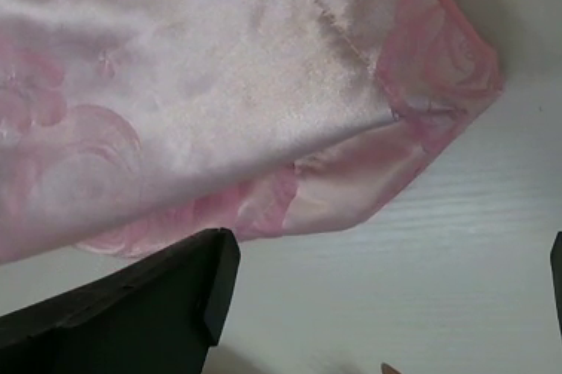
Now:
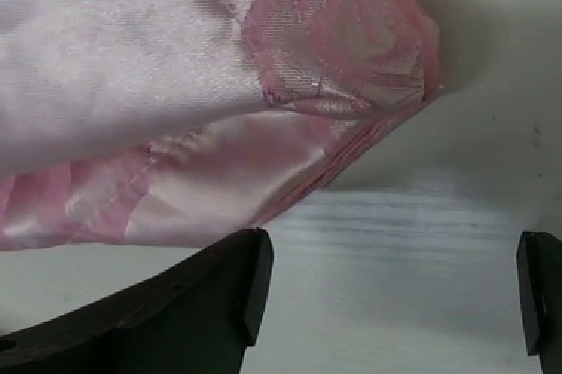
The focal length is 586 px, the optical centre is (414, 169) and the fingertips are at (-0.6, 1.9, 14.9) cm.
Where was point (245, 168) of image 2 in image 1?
[365, 167]
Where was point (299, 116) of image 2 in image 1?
[405, 126]
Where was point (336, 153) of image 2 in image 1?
[431, 148]
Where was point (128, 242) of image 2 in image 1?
[284, 234]
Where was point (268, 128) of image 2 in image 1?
[380, 138]
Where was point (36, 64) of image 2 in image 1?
[230, 113]
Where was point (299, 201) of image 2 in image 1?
[405, 186]
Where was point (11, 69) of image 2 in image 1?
[206, 118]
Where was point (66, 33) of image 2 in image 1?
[246, 89]
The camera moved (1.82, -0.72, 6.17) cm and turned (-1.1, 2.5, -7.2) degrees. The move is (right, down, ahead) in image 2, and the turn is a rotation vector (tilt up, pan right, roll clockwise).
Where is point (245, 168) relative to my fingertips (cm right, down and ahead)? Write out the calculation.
Match in image 1: (365, 167)
Lens distortion: small
Corrected for the turn = (365, 167) rotated by (1.1, -2.5, 7.2) degrees = (341, 148)
Disparity in x = 341 - 245 = 96 px
Pixels from centre = 341 - 414 = -73 px
Depth = (focal length · move right - pixels from centre · move ahead) / disparity = (586 · 1.82 - (-73) · 6.17) / 96 = (1066.52 - (-450.41)) / 96 = 1516.93 / 96 = 15.8 cm
Right of the camera = (x - centre x) · depth / focal length = (245 - 414) · 15.8 / 586 = -4.6 cm
Down from the camera = (y - centre y) · depth / focal length = (168 - 169) · 15.8 / 586 = 0.0 cm
From the fingertips = (right, down, depth) - fingertips = (-4.6, 0.0, 15.8) - (-0.6, 1.9, 14.9) = (-4.0, -1.9, 0.9) cm
Between the fingers? no
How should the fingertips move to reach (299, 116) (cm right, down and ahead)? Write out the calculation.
Match in image 1: (405, 126)
Lens distortion: small
Corrected for the turn = (405, 126) rotated by (1.1, -2.5, 7.2) degrees = (386, 112)
Disparity in x = 386 - 299 = 87 px
Pixels from centre = 386 - 414 = -28 px
Depth = (focal length · move right - pixels from centre · move ahead) / disparity = (586 · 1.82 - (-28) · 6.17) / 87 = (1066.52 - (-172.76)) / 87 = 1239.28 / 87 = 14.2 cm
Right of the camera = (x - centre x) · depth / focal length = (299 - 414) · 14.2 / 586 = -2.8 cm
Down from the camera = (y - centre y) · depth / focal length = (116 - 169) · 14.2 / 586 = -1.3 cm
From the fingertips = (right, down, depth) - fingertips = (-2.8, -1.3, 14.2) - (-0.6, 1.9, 14.9) = (-2.2, -3.2, -0.7) cm
Between the fingers? no
